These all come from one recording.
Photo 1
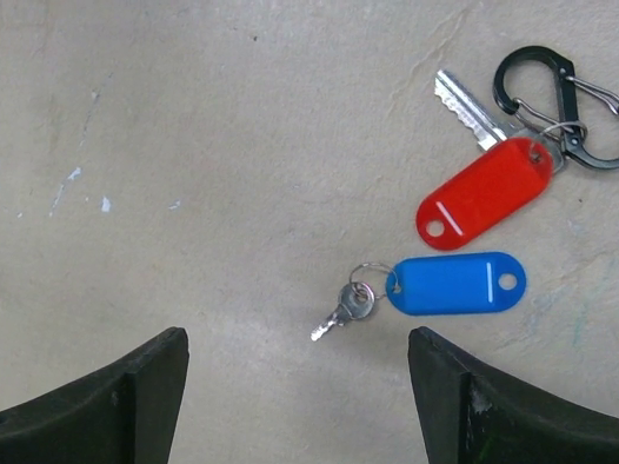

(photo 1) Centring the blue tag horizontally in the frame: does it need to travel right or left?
left
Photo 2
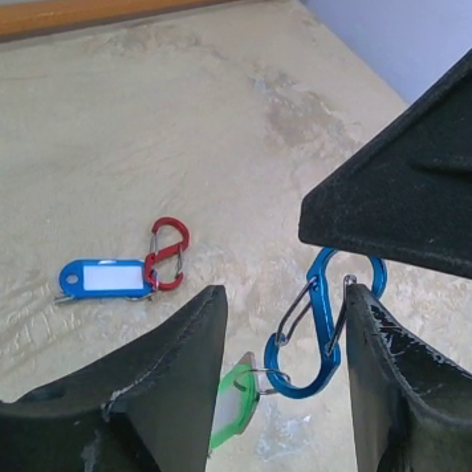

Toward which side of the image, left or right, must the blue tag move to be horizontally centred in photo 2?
right
